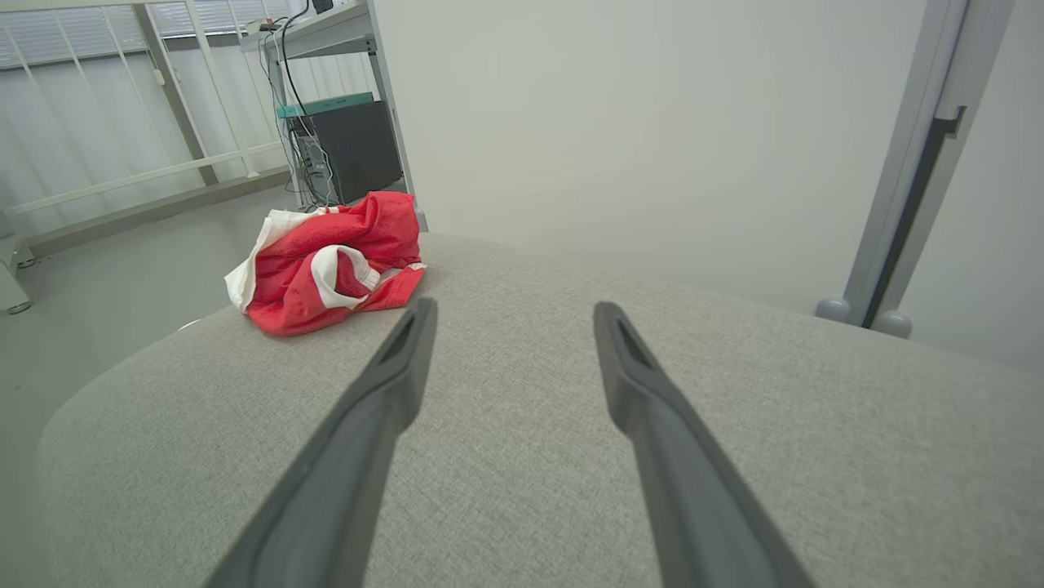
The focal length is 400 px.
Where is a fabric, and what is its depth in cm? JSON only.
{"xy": [331, 266], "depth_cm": 33.4}
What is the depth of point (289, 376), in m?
0.317
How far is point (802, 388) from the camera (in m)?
0.256
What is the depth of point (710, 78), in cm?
54.3
